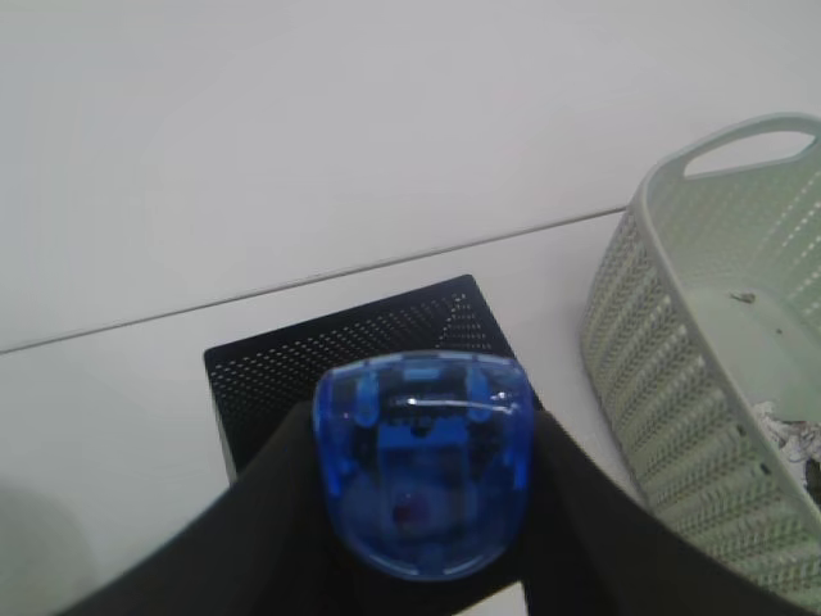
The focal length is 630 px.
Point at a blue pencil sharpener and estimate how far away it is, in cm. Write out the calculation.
Position in the image: (423, 433)
Opposite edges: (423, 352), (423, 580)
Size in the image = 580 - 352 = 228 px
True size ≈ 3.9 cm
Depth = focal length × true size / size in the image = 630 × 3.9 / 228 = 10.8 cm
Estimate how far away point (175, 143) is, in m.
0.318
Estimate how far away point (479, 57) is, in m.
0.398
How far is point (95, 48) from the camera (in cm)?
34.3
